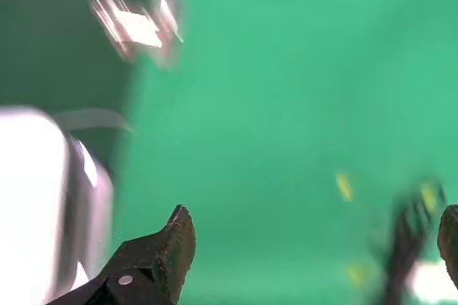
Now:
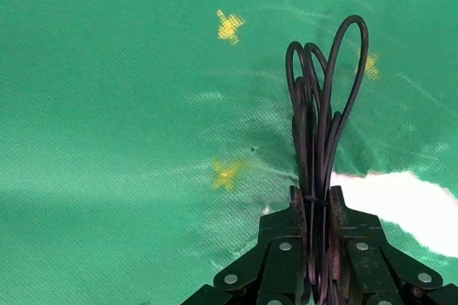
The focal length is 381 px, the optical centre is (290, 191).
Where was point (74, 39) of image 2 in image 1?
[265, 205]
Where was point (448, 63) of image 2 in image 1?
out of view
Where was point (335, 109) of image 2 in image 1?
[417, 230]
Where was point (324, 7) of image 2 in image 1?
[402, 170]
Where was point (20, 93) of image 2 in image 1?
[238, 238]
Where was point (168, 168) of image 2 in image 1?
[322, 275]
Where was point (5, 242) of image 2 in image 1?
out of view
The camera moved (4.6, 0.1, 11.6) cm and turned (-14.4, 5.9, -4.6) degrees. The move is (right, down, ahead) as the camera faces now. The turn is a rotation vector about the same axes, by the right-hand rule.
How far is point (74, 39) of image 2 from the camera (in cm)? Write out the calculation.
Same point in image 1: (265, 205)
Lens distortion: small
Corrected for the turn = (265, 205) rotated by (14.4, -5.9, 4.6) degrees = (227, 104)
Parallax in x = 227 - 74 = 153 px
Pixels from centre = 227 - 290 = -63 px
Depth = (focal length * move right - pixels from centre * move ahead) / parallax = (381 * 4.6 - (-63) * 11.6) / 153 = (1752.6 - (-730.8)) / 153 = 2483.4 / 153 = 16.2 cm
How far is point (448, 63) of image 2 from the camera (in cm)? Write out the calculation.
Same point in image 1: out of view, so can't triangulate
Estimated depth ≈ 18.7 cm
